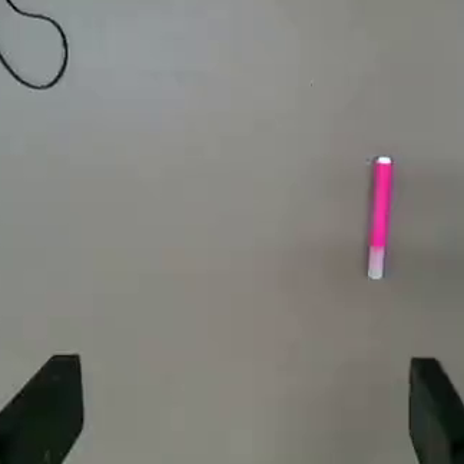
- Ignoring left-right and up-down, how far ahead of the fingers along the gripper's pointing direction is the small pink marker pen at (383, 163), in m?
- about 0.435 metres
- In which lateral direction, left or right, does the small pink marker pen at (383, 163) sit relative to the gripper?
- right
